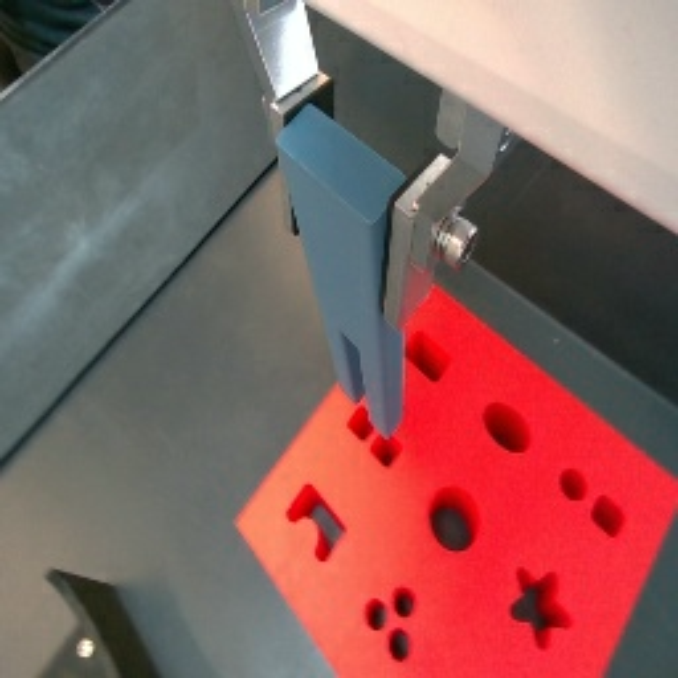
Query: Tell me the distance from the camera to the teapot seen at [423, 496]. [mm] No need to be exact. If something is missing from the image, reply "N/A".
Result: N/A
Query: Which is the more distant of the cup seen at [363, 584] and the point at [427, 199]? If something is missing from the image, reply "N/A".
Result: N/A
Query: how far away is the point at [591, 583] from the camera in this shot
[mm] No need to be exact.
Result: 266mm
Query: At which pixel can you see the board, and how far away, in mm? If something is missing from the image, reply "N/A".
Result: [528, 464], 300mm
